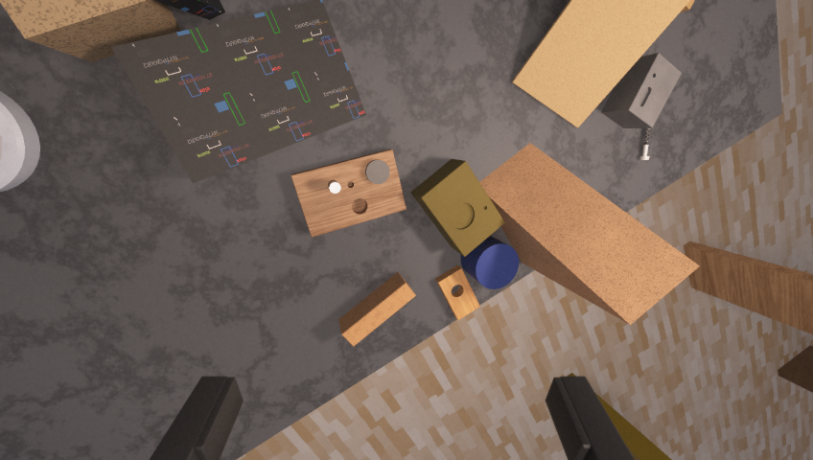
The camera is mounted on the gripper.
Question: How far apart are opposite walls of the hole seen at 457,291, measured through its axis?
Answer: 1.7 cm.

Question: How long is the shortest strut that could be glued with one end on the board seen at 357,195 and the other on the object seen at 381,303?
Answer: 7.3 cm.

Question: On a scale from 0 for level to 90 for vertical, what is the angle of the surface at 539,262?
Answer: 90°.

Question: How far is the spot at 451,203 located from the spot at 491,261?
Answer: 8.4 cm.

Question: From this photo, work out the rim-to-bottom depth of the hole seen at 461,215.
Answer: 0.4 cm.

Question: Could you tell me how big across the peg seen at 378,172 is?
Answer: 2.4 cm.

